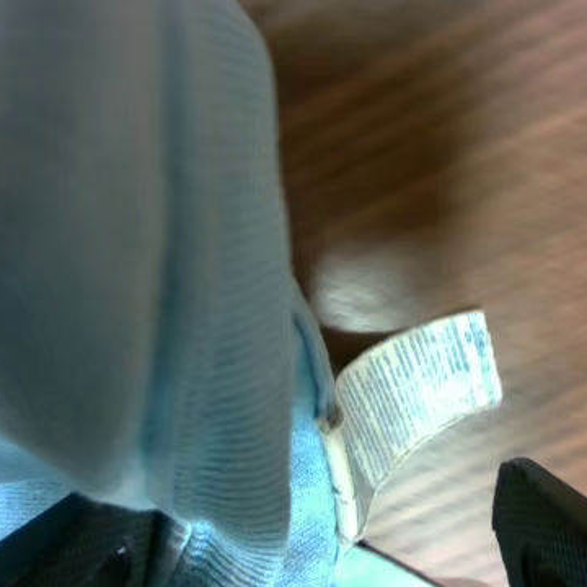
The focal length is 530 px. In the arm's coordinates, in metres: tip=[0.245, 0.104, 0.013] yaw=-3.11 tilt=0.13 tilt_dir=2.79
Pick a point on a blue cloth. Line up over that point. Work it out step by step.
Blue cloth: at (64, 339)
Spot straight below the gripper: (316, 422)
Offset right in the picture: about -0.040 m
Offset up in the picture: about 0.030 m
Picture right, in the arm's axes = (cos(yaw), sin(yaw)) = (cos(-3.11), sin(-3.11)) = (-1.000, -0.032)
Picture up, in the arm's axes = (-sin(yaw), cos(yaw)) = (0.032, -1.000)
Move = offset right * picture right + offset up * picture up = -0.040 * (-1.000, -0.032) + 0.030 * (0.032, -1.000) = (0.041, -0.029) m
New position = tip + move = (0.245, 0.104) + (0.041, -0.029) = (0.286, 0.075) m
Distance to move = sqrt(0.041^2 + (-0.029)^2) = 0.050 m
Lined up before moving (within 0.02 m)? 0.050 >= 0.02, so no
